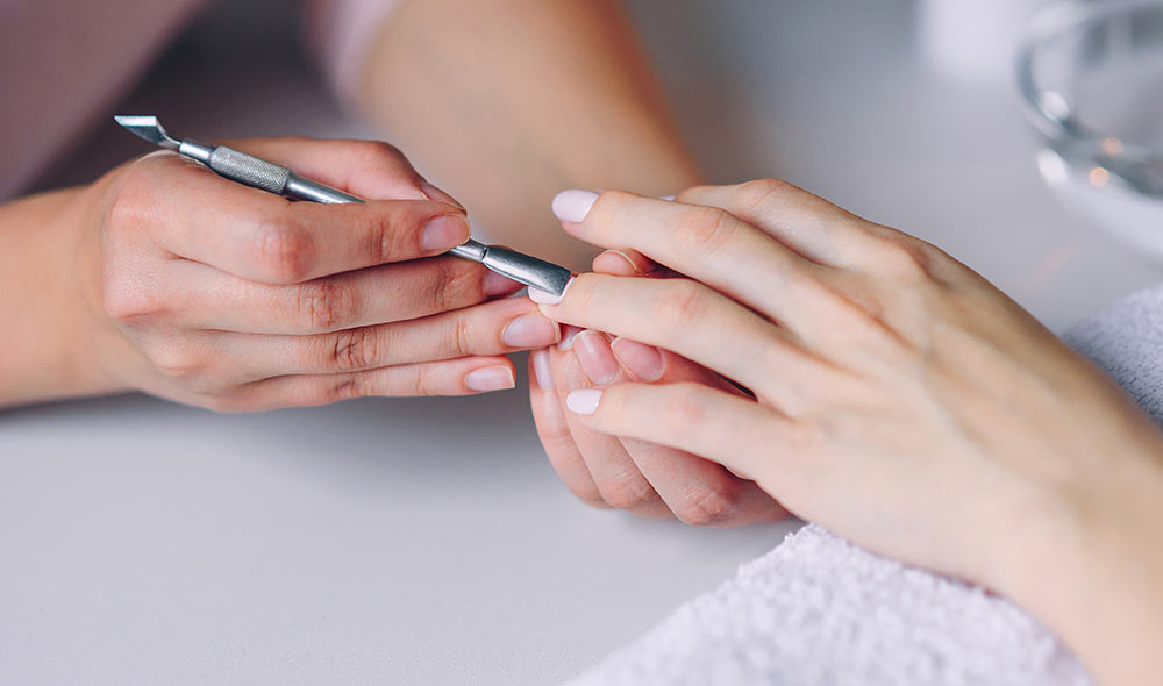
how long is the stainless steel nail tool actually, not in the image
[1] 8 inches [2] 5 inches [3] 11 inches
2

